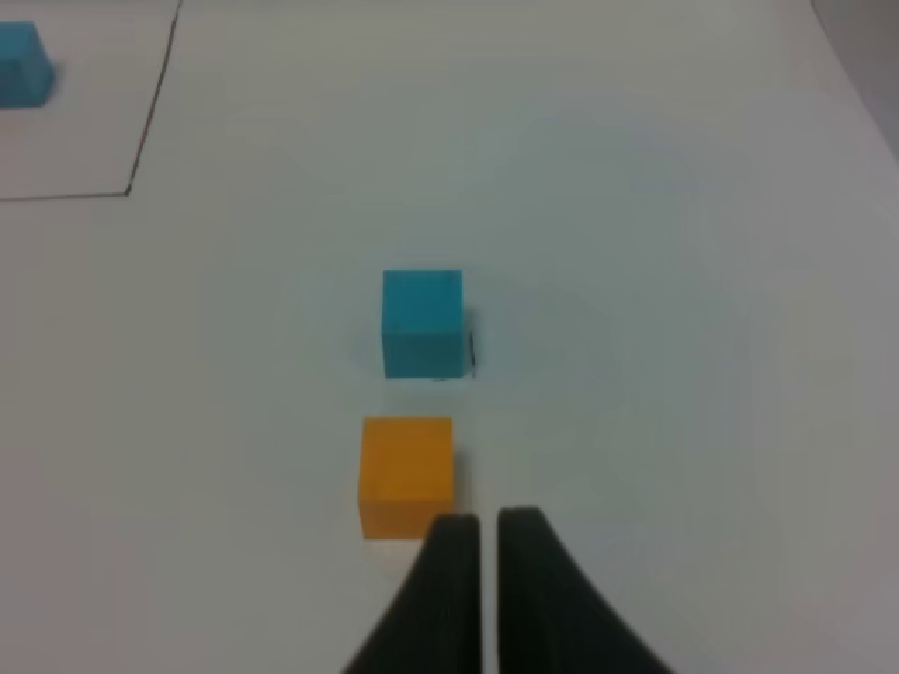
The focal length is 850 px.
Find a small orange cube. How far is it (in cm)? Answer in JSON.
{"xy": [408, 450], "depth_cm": 37.3}
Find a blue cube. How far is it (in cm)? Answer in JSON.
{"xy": [423, 333], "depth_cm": 41.4}
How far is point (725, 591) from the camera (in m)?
0.37
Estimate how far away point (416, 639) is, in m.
0.08
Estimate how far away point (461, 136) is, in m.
0.56
